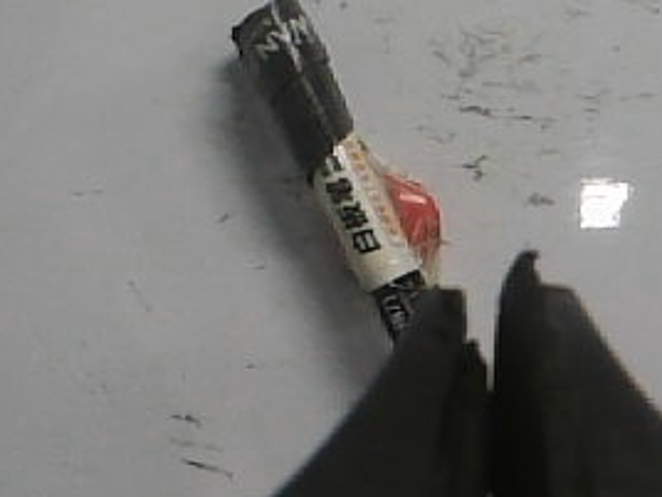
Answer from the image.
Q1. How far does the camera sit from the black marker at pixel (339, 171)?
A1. around 31.4 cm

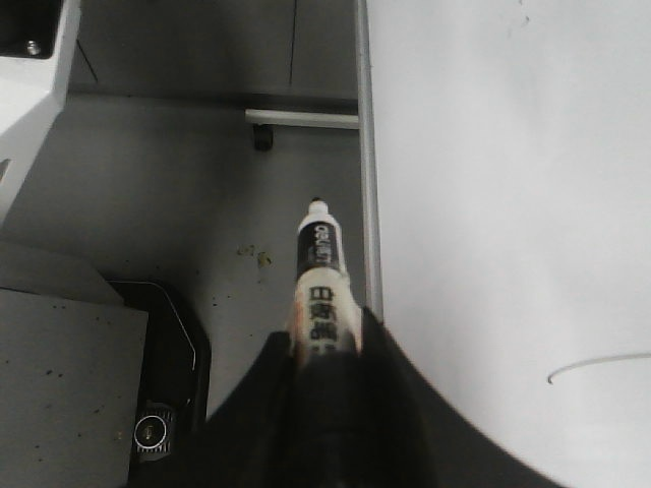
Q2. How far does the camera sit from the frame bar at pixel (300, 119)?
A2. around 117.2 cm

